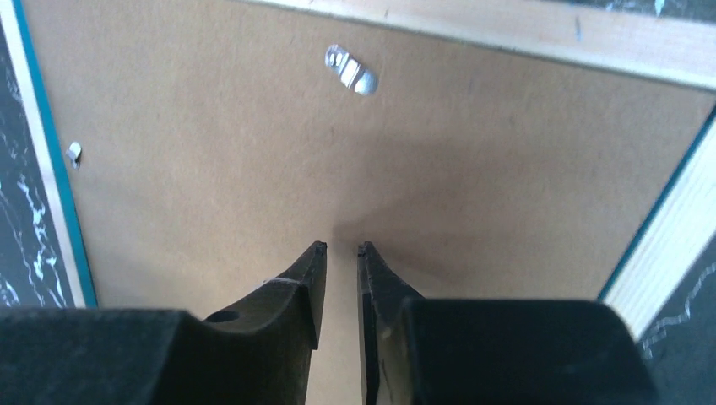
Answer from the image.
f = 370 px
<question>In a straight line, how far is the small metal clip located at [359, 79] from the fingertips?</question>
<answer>Something like 6.7 centimetres.</answer>
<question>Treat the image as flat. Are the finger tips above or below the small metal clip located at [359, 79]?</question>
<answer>The finger tips appear below the small metal clip located at [359, 79] in the image.</answer>
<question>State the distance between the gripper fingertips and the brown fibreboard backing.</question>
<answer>6.7 centimetres.</answer>
